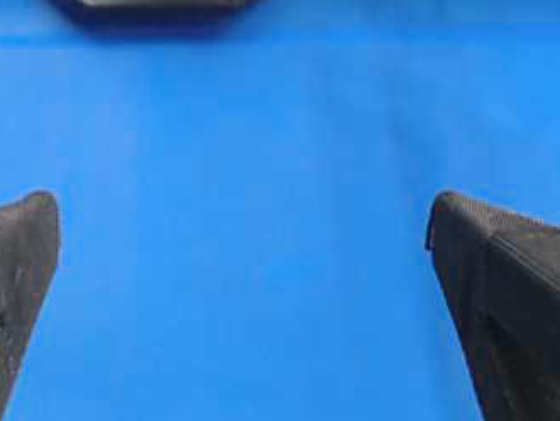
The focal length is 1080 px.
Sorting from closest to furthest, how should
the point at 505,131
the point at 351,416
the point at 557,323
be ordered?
the point at 557,323 → the point at 351,416 → the point at 505,131

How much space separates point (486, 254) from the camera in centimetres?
13.9

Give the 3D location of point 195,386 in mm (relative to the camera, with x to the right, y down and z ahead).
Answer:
(-37, 77, 474)

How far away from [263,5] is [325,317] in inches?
8.50

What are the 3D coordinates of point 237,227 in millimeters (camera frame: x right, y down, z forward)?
(-21, 8, 535)

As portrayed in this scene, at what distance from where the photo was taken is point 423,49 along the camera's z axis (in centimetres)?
63.3

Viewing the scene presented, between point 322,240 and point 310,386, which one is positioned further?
point 322,240

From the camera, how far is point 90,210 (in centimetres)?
53.5

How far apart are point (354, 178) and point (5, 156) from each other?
0.182m

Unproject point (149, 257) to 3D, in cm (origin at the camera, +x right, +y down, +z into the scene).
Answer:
(-6.3, 2.3, 51.8)

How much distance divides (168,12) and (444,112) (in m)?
0.167

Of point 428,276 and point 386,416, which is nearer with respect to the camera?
point 386,416

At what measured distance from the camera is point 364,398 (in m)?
0.477

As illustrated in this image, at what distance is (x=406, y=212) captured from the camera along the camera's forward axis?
1.804 feet

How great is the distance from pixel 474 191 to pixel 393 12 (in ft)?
0.462

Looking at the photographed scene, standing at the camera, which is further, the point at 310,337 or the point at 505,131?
the point at 505,131

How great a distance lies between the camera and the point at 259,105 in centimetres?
59.2

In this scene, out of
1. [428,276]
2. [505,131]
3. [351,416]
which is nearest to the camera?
[351,416]

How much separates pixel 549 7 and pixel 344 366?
0.290 metres

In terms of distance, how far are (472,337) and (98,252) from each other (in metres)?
0.387

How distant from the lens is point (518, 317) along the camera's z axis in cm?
12.9

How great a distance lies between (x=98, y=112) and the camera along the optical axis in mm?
580

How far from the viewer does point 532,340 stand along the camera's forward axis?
0.124 m
